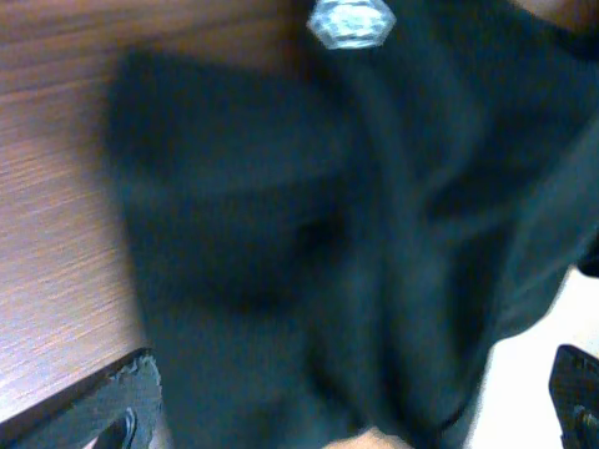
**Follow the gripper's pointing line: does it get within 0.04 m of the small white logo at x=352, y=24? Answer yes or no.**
no

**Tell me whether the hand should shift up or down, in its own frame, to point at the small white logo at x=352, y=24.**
up

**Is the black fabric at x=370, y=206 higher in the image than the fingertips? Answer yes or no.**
yes

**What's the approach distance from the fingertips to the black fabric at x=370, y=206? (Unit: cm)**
8.3

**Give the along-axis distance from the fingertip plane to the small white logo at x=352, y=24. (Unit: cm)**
9.5

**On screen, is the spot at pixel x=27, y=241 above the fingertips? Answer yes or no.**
yes

